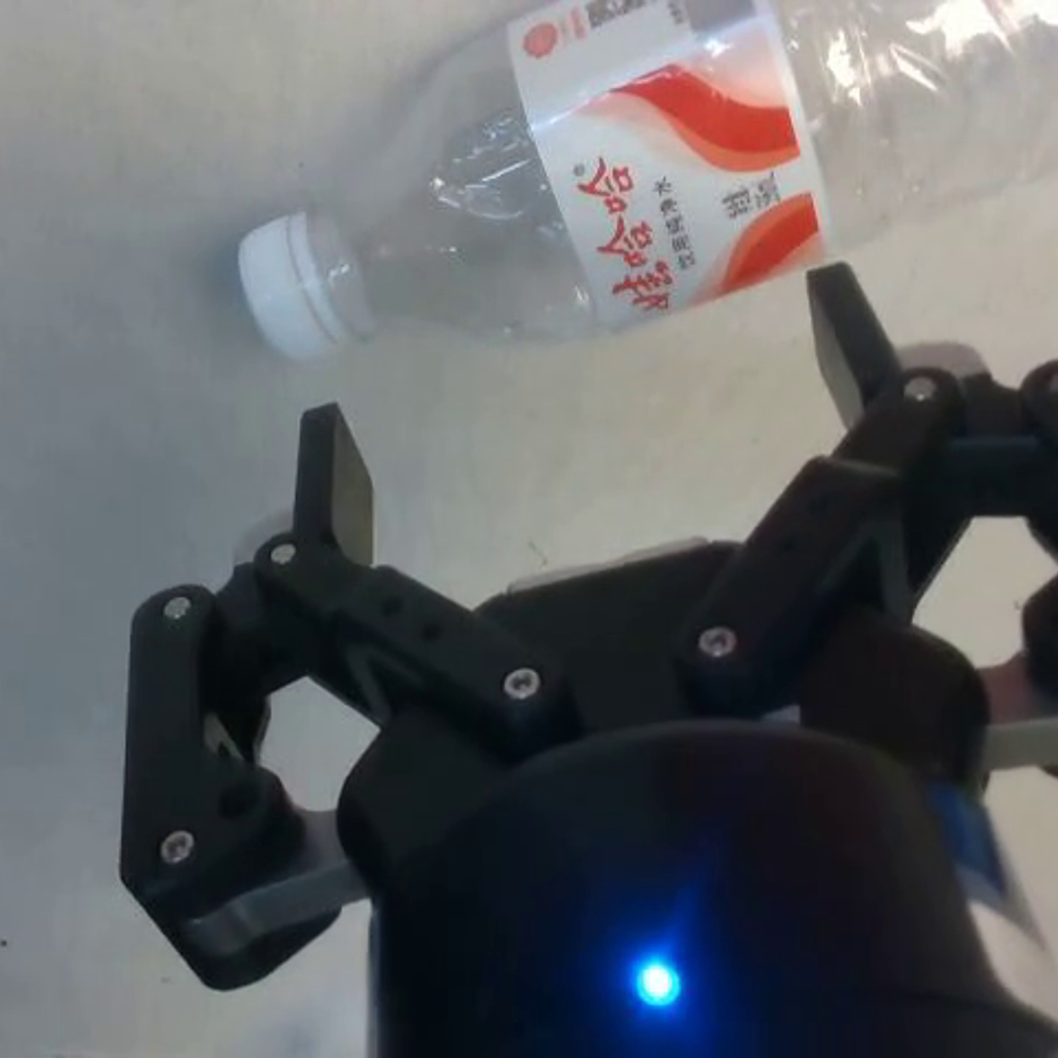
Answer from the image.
Question: how long is the white cap at (287, 287) actually, not in the image
1: 1.7 centimetres
2: 3.1 centimetres
Answer: 2: 3.1 centimetres

Question: Width of the white cap at (287, 287) please.
Answer: 1.8 centimetres

Question: I'd like the distance from the camera to the red-and-white label at (664, 111).
1: 25.5 centimetres
2: 12.3 centimetres
3: 5.9 centimetres
Answer: 1: 25.5 centimetres

Question: i need the depth for the white cap at (287, 287)
1: 13.0 centimetres
2: 29.4 centimetres
3: 19.6 centimetres
Answer: 2: 29.4 centimetres

Question: i need the depth for the bottle at (616, 164)
1: 52.3 centimetres
2: 12.9 centimetres
3: 6.4 centimetres
4: 26.0 centimetres
Answer: 4: 26.0 centimetres

